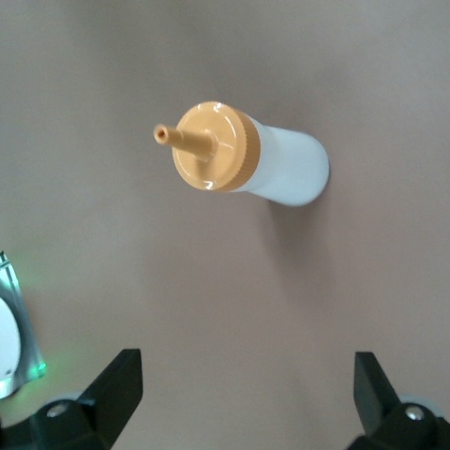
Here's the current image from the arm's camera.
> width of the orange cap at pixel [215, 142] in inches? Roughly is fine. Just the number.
2
